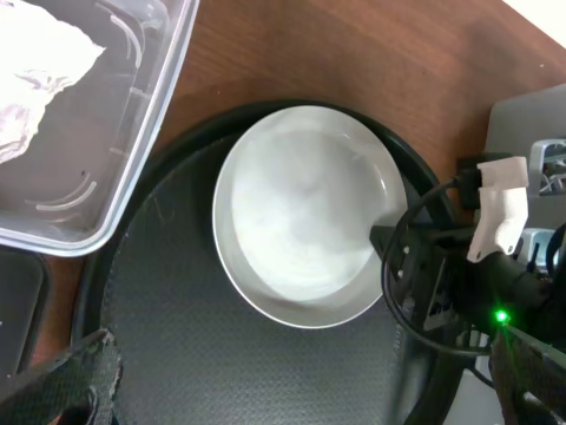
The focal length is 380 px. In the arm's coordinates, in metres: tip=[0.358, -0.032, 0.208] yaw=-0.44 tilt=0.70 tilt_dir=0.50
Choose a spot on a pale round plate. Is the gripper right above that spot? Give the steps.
Pale round plate: pixel (309, 184)
Going straight down, the gripper lands at: (179, 280)
Error right in the image: about 0.108 m
Error up in the image: about 0.083 m
Image right, in the arm's axes = (cos(yaw), sin(yaw)) = (cos(-0.44), sin(-0.44)) = (0.905, -0.426)
Image up, in the arm's axes = (-sin(yaw), cos(yaw)) = (0.426, 0.905)
Move = error right * image right + error up * image up = 0.108 * (0.905, -0.426) + 0.083 * (0.426, 0.905) = (0.133, 0.029) m
Target = tip + move = (0.358, -0.032) + (0.133, 0.029) = (0.491, -0.003) m
Length of the move = sqrt(0.133^2 + 0.029^2) = 0.136 m
Lined up (within 0.02 m)? 0.136 >= 0.02, so no
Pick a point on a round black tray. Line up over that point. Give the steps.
Round black tray: pixel (225, 367)
Going straight down, the gripper lands at: (179, 280)
Error right in the image: about 0.038 m
Error up in the image: about -0.069 m
Image right, in the arm's axes = (cos(yaw), sin(yaw)) = (cos(-0.44), sin(-0.44)) = (0.905, -0.426)
Image up, in the arm's axes = (-sin(yaw), cos(yaw)) = (0.426, 0.905)
Move = error right * image right + error up * image up = 0.038 * (0.905, -0.426) + (-0.069) * (0.426, 0.905) = (0.005, -0.079) m
Target = tip + move = (0.358, -0.032) + (0.005, -0.079) = (0.363, -0.111) m
Length of the move = sqrt(0.005^2 + (-0.079)^2) = 0.079 m
Lined up before moving (within 0.02 m)? 0.079 >= 0.02, so no
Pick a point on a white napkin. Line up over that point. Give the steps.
White napkin: pixel (10, 54)
Going straight down, the gripper lands at: (179, 280)
Error right in the image: about -0.107 m
Error up in the image: about 0.136 m
Image right, in the arm's axes = (cos(yaw), sin(yaw)) = (cos(-0.44), sin(-0.44)) = (0.905, -0.426)
Image up, in the arm's axes = (-sin(yaw), cos(yaw)) = (0.426, 0.905)
Move = error right * image right + error up * image up = -0.107 * (0.905, -0.426) + 0.136 * (0.426, 0.905) = (-0.039, 0.169) m
Target = tip + move = (0.358, -0.032) + (-0.039, 0.169) = (0.319, 0.137) m
Length of the move = sqrt((-0.039)^2 + 0.169^2) = 0.173 m
Lined up before moving (within 0.02 m)? 0.173 >= 0.02, so no
